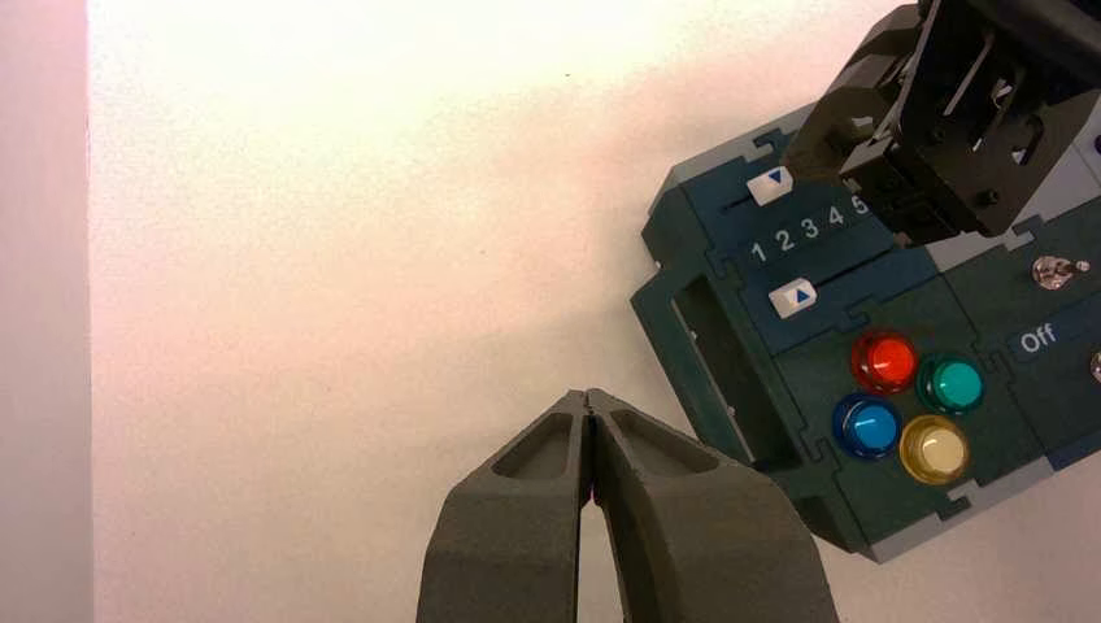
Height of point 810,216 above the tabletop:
8.7cm
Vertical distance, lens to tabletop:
36.6cm
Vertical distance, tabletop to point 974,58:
21.6cm
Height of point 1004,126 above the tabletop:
21.2cm
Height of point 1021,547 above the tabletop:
0.0cm
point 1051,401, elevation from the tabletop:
8.7cm
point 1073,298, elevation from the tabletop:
8.7cm
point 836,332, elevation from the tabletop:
8.8cm
